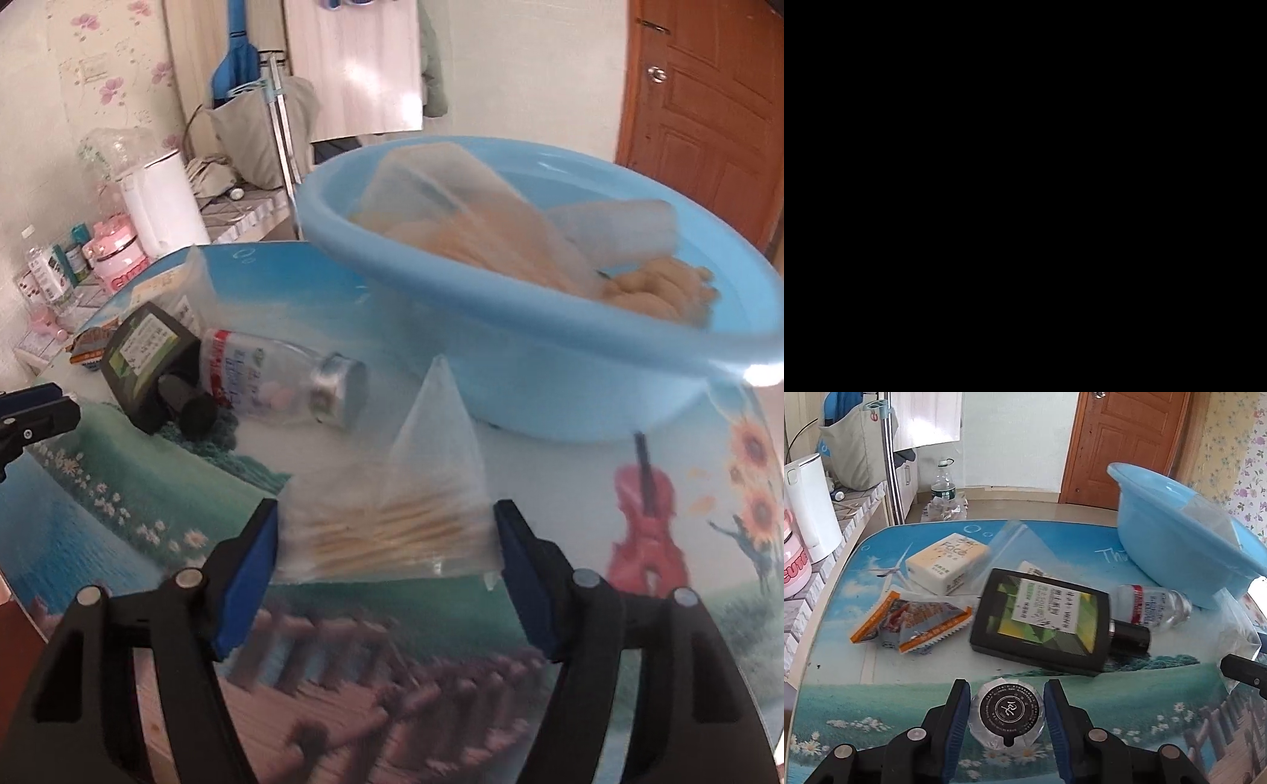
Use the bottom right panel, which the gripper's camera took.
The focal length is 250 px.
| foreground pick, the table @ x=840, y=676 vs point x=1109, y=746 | point x=1109, y=746 |
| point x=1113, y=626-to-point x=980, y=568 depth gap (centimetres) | 4.7 |
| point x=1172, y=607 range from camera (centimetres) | 18.0 |
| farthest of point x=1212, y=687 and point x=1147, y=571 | point x=1147, y=571 |
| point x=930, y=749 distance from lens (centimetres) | 6.3 |
